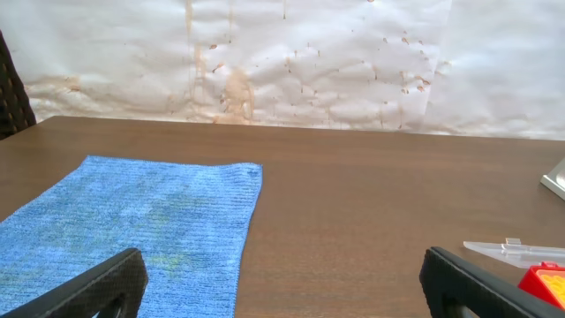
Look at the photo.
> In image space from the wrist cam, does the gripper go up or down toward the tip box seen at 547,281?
Down, toward the tip box seen at 547,281.
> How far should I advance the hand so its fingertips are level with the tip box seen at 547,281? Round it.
Still 10 centimetres.
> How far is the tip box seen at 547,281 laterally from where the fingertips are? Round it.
21 centimetres right.
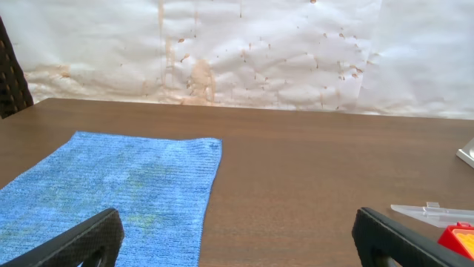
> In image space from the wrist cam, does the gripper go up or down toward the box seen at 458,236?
Down, toward the box seen at 458,236.
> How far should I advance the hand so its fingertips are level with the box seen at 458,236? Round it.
Still 10 centimetres.
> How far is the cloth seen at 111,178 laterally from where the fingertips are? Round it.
20 centimetres left.
